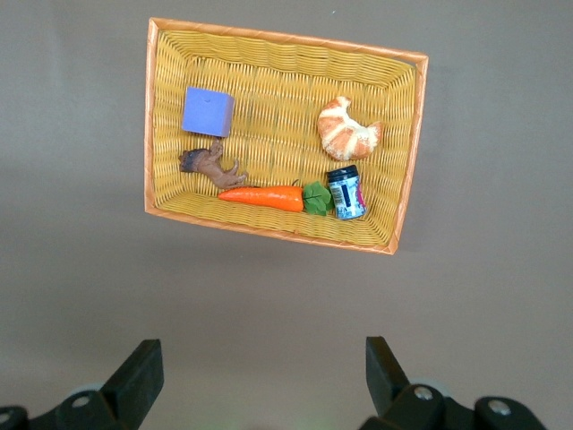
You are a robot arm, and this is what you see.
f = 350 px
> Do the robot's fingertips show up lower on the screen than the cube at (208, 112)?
Yes
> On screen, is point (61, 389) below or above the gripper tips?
Below
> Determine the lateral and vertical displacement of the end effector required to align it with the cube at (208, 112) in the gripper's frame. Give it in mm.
Left: 104 mm, up: 171 mm
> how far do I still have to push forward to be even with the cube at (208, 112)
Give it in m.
0.366 m
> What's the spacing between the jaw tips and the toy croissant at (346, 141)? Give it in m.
0.401 m
